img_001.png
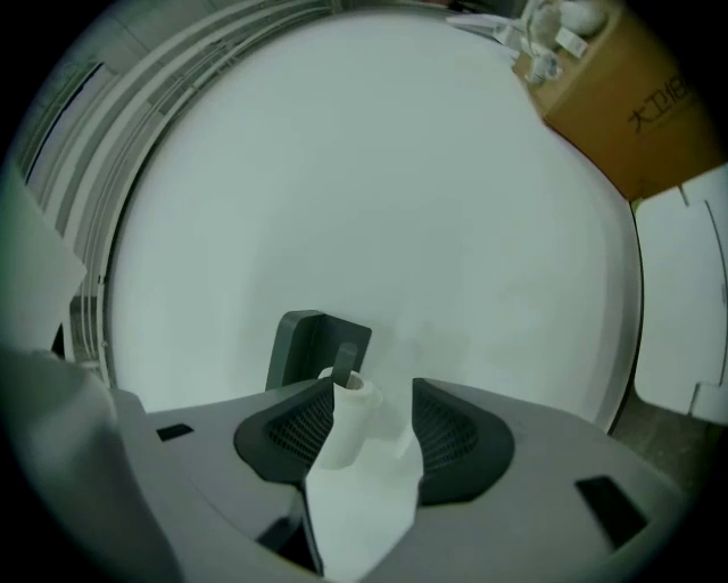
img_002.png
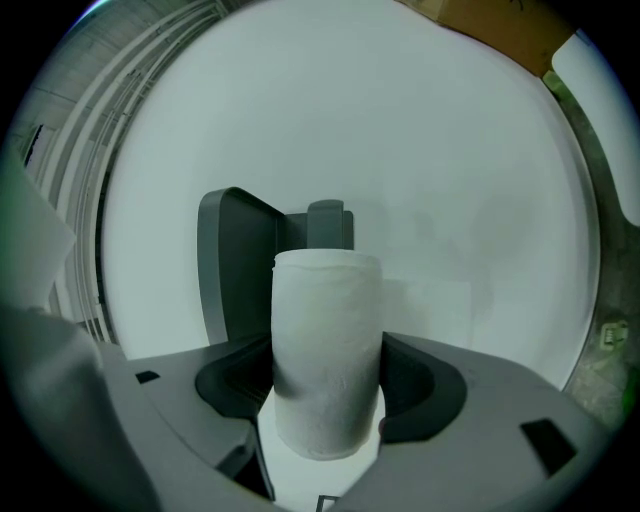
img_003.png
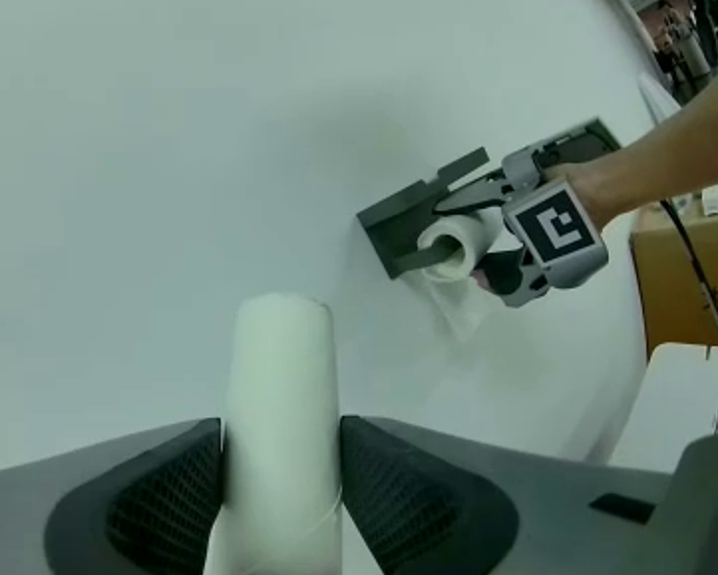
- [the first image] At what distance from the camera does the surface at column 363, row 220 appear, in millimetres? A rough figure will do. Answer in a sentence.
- The photo places the surface at column 363, row 220 at a depth of 272 millimetres.
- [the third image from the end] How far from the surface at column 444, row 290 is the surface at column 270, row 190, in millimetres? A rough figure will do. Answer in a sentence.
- The surface at column 270, row 190 and the surface at column 444, row 290 are 378 millimetres apart.
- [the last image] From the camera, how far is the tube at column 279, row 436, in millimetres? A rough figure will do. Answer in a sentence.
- Seen from the camera, the tube at column 279, row 436 lies at a depth of 94 millimetres.
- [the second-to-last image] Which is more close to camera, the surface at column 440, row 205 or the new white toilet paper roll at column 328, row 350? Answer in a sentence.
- Comparing how far the surface at column 440, row 205 and the new white toilet paper roll at column 328, row 350 are from the camera, the nearer is the new white toilet paper roll at column 328, row 350.
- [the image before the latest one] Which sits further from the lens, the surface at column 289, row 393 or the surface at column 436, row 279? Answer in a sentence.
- Between the surface at column 436, row 279 and the surface at column 289, row 393, the more distant from the lens is the surface at column 436, row 279.
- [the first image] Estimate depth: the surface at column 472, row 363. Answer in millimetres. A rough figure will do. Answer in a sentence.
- From the lens, the surface at column 472, row 363 is about 245 millimetres away.
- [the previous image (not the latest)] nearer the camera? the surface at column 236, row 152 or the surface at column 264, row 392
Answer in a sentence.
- When the surface at column 236, row 152 and the surface at column 264, row 392 are compared by distance to the camera, the closer is the surface at column 264, row 392.
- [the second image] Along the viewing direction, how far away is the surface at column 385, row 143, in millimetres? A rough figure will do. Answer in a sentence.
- Seen from the camera, the surface at column 385, row 143 lies at a depth of 157 millimetres.
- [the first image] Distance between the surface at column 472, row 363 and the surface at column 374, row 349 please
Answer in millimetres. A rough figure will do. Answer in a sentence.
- Going straight from the surface at column 472, row 363 to the surface at column 374, row 349 covers 165 millimetres.
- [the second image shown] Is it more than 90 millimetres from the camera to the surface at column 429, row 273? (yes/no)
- Yes
